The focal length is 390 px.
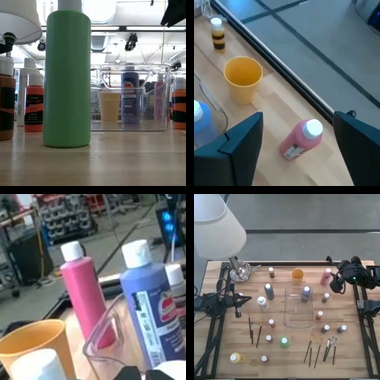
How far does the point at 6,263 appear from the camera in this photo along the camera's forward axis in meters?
4.01

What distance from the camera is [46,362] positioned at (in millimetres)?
224

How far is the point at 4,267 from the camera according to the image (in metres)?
4.04

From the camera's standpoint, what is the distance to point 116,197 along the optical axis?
171.84 inches

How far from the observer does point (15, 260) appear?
3713 mm

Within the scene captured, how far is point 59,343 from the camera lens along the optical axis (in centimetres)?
42.3

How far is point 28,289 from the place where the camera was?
10.762ft

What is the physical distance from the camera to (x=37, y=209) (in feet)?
13.82

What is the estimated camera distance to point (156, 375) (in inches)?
3.88
